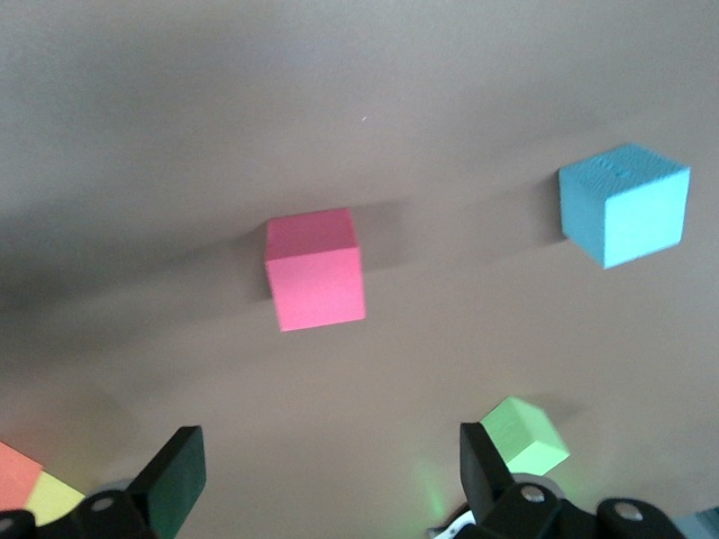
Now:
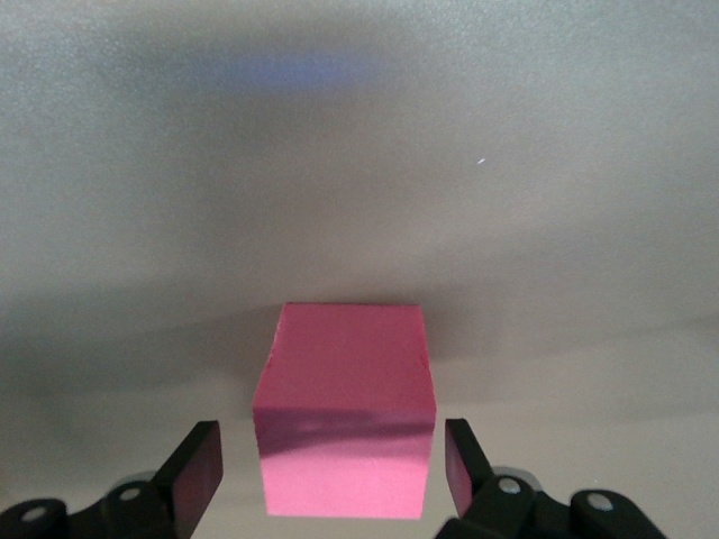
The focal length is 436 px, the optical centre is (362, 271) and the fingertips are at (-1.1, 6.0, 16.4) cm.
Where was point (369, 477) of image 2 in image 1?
[333, 295]
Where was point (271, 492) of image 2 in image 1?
[281, 313]
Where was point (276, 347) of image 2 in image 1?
[270, 238]
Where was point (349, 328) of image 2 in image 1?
[309, 224]
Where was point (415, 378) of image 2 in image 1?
[347, 236]
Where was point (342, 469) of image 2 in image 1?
[317, 292]
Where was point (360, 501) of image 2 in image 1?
[330, 312]
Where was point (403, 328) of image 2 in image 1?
[338, 219]
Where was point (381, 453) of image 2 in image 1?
[336, 277]
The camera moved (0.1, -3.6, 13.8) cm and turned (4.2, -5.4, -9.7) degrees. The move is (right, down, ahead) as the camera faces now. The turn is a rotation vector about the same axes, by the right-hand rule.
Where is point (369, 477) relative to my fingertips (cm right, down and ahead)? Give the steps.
Match in image 1: (333, 295)
Lens distortion: small
Corrected for the turn = (333, 295) rotated by (-4.2, 5.4, 9.7) degrees = (368, 325)
Disparity in y = 325 - 477 = -152 px
Pixels from centre = 325 - 271 = 54 px
Depth = (focal length × move down - pixels from centre × move ahead) / disparity = (436 × (-3.6) - 54 × 13.8) / (-152) = (-1569.6 - 745.2) / (-152) = -2314.8 / (-152) = 15.2 cm
Right of the camera = (x - centre x) × depth / focal length = (369 - 362) × 15.2 / 436 = 0.2 cm
Down from the camera = (y - centre y) × depth / focal length = (477 - 271) × 15.2 / 436 = 7.2 cm
From the fingertips = (right, down, depth) - fingertips = (0.2, 7.2, 15.2) - (-1.1, 6.0, 16.4) = (1.3, 1.2, -1.2) cm
Between the fingers? maybe
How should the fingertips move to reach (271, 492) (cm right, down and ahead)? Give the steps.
Match in image 1: (281, 313)
Lens distortion: small
Corrected for the turn = (281, 313) rotated by (-4.2, 5.4, 9.7) degrees = (314, 334)
Disparity in y = 334 - 492 = -158 px
Pixels from centre = 334 - 271 = 63 px
Depth = (focal length × move down - pixels from centre × move ahead) / disparity = (436 × (-3.6) - 63 × 13.8) / (-158) = (-1569.6 - 869.4) / (-158) = -2439 / (-158) = 15.4 cm
Right of the camera = (x - centre x) × depth / focal length = (271 - 362) × 15.4 / 436 = -3.2 cm
Down from the camera = (y - centre y) × depth / focal length = (492 - 271) × 15.4 / 436 = 7.8 cm
From the fingertips = (right, down, depth) - fingertips = (-3.2, 7.8, 15.4) - (-1.1, 6.0, 16.4) = (-2.1, 1.8, -1.0) cm
Between the fingers? maybe
